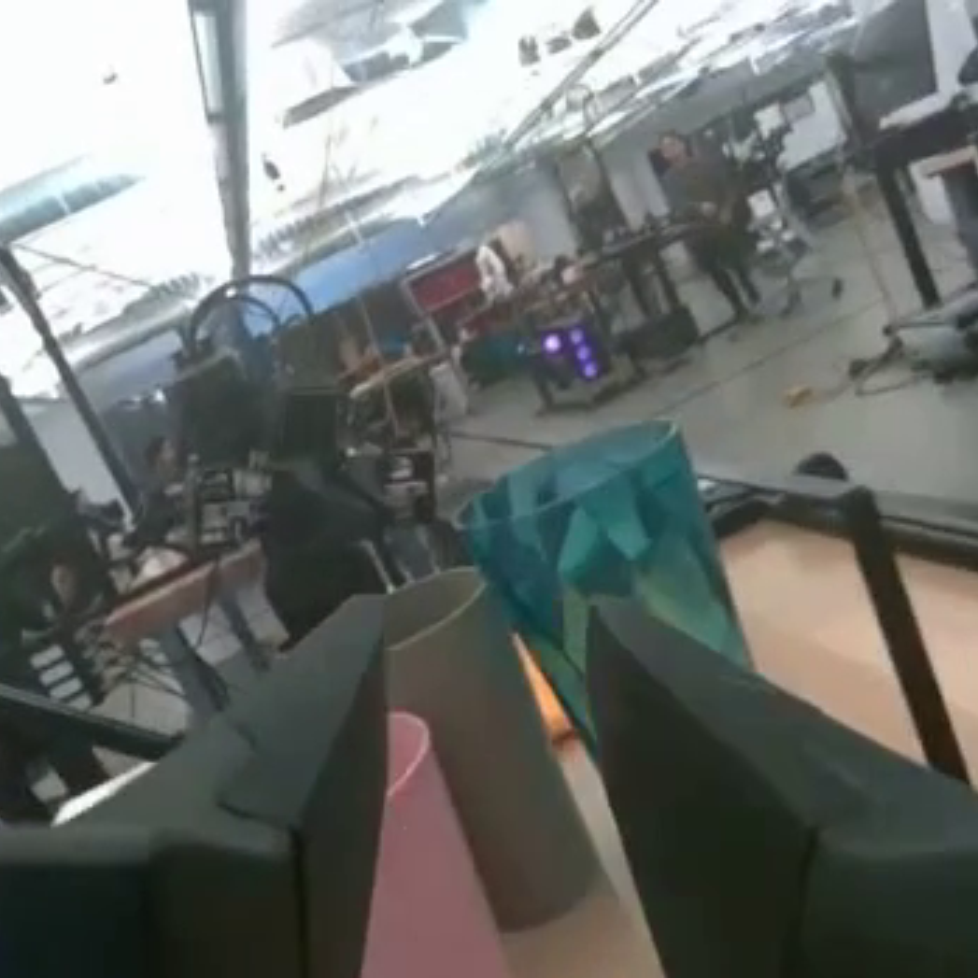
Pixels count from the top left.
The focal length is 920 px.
Is the pink cup positioned less than 10 centimetres from the arm's fingertips? Return a boolean.

false

Tell me whether the teal tumbler sits left of the fingers. Return a boolean.

false

Estimate the camera's range to the teal tumbler. Roughly is fine. Say it as you would aloud.

thirty centimetres

